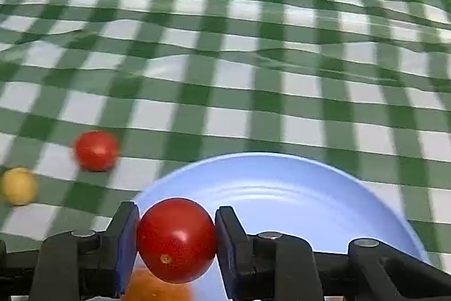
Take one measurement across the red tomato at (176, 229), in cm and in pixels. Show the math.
Physical span ≈ 2.7 cm
Opposite edges: (176, 198), (176, 283)
Apparent span = 283 - 198 = 85 px
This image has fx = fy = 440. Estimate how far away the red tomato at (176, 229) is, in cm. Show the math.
Depth = focal length * physical span / apparent span = 440 * 2.7 / 85 = 14.0 cm
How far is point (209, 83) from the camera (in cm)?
38.7
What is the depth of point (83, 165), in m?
0.32
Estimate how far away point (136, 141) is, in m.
0.34
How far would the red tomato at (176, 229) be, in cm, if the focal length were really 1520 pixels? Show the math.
Depth = focal length * physical span / apparent span = 1520 * 2.7 / 85 = 48.3 cm
